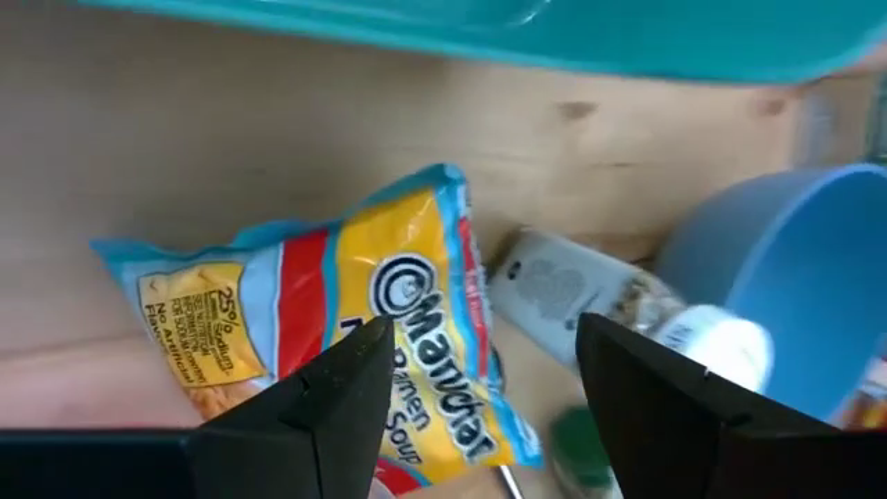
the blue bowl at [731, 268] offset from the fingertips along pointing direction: 2.9 inches.
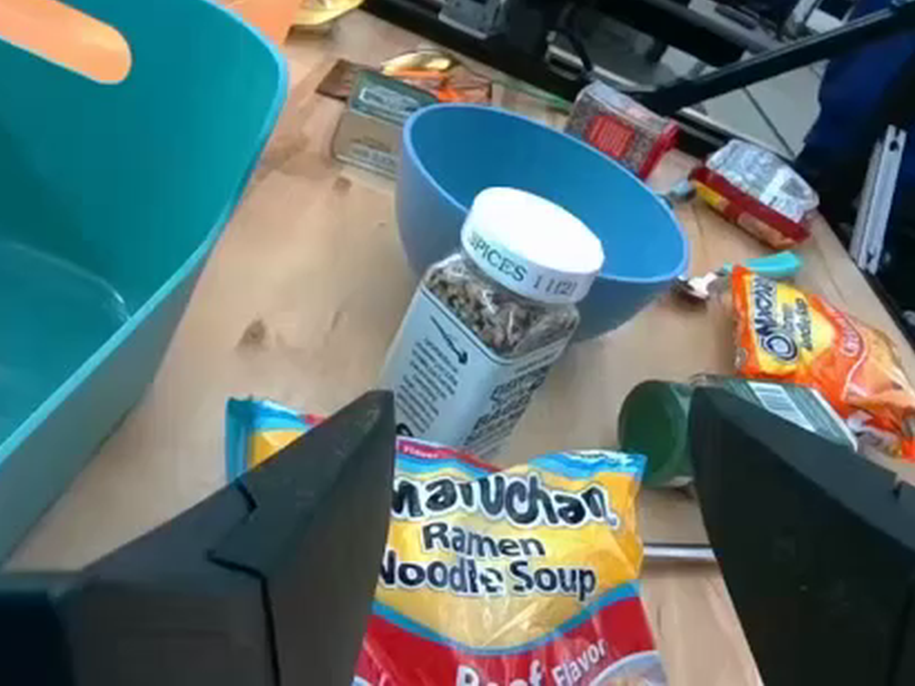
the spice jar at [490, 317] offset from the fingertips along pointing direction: 4.2 inches.
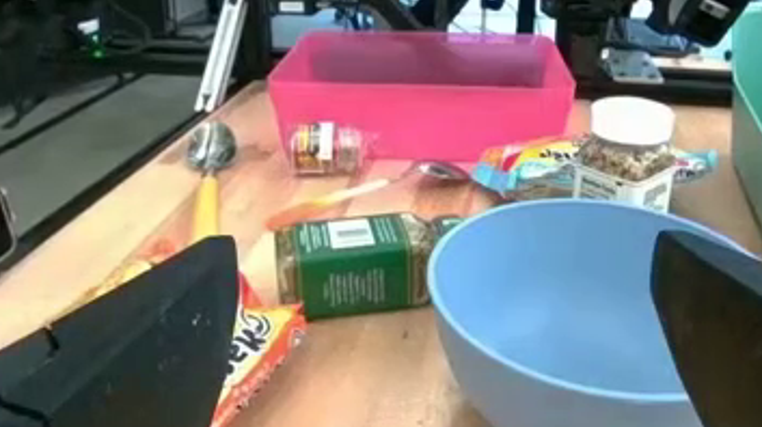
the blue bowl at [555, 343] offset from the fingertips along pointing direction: 8.0 inches.
